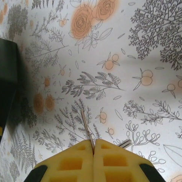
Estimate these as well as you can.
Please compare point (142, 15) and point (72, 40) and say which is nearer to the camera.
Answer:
Point (142, 15)
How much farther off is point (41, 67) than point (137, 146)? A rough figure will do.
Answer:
Approx. 0.13 m
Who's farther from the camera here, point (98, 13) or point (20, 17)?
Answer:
Point (20, 17)
